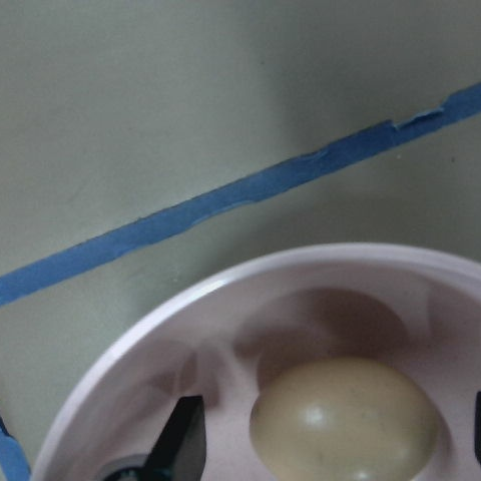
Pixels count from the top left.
Prompt: Work out how far the gripper fingertips are from the egg at (339, 418).
Response: 2.1cm

